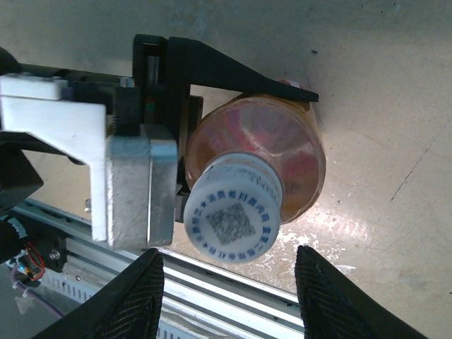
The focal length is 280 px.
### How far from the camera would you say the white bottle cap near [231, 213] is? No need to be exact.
3 in.

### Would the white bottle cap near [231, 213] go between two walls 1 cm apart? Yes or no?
No.

